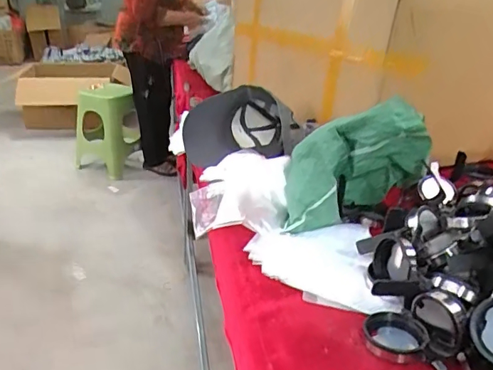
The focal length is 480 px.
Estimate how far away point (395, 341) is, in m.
0.558
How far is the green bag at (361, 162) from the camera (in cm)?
78.8
